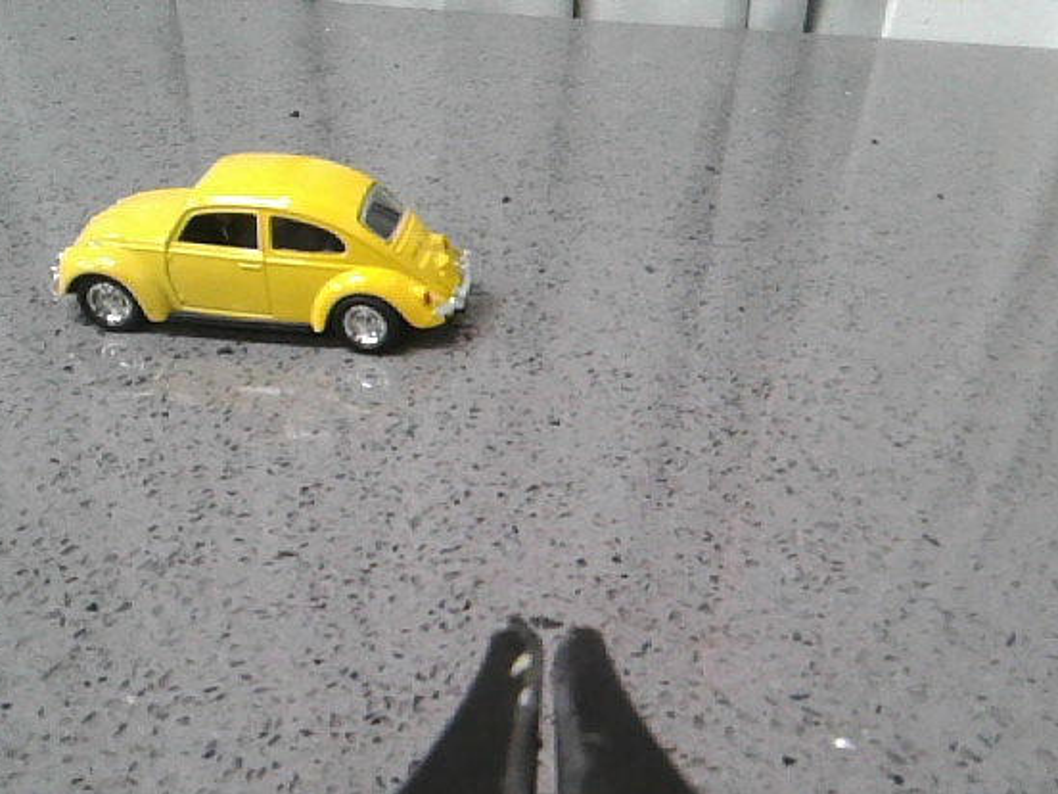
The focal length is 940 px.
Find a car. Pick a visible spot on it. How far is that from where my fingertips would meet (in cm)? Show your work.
Where the fingertips would meet: pixel (551, 695), depth ≈ 11.7 cm
Car: pixel (261, 252), depth ≈ 24.8 cm
Ahead = object depth - fingertip depth = 24.8 - 11.7 = 13.1 cm
Right of the fingertips ≈ -7.6 cm
Down from the fingertips ≈ -8.1 cm
Total distance = sqrt(ahead^2 + right^2 + down^2) = sqrt(13.1^2 + (-7.6)^2 + (-8.1)^2) = 17.2 cm
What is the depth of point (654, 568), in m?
0.198
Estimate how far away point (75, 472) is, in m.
0.214
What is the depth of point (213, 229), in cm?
24.8
